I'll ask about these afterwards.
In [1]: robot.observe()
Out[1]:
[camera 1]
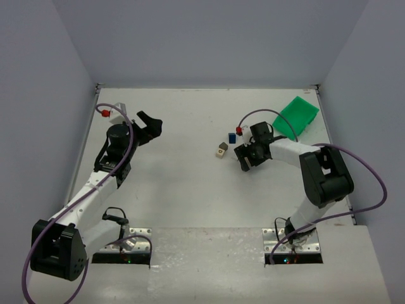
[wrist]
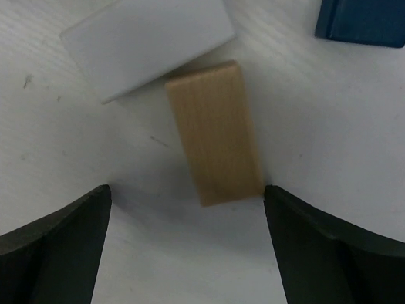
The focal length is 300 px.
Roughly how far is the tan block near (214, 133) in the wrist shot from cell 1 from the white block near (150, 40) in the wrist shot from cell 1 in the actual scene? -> 4.4 cm
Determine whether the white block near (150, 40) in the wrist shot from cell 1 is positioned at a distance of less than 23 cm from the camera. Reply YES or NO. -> YES
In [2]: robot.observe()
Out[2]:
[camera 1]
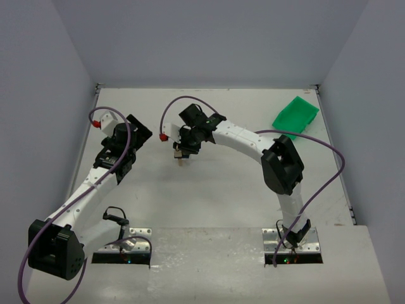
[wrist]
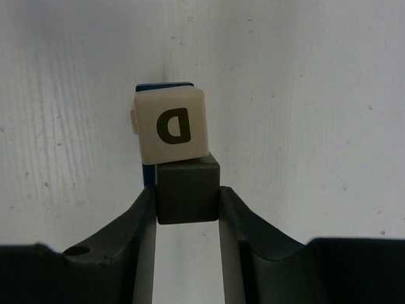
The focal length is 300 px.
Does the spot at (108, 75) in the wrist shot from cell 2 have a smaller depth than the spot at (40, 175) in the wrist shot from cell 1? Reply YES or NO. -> NO
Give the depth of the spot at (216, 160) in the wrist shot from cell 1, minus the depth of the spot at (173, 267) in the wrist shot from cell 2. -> -13.4 cm
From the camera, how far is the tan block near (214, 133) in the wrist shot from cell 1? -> 12.5 cm
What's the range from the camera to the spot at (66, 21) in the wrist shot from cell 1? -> 11.7 cm
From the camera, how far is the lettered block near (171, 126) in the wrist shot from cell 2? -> 13.0 cm
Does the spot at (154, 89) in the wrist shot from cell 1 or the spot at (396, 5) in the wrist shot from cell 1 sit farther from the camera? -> the spot at (154, 89) in the wrist shot from cell 1
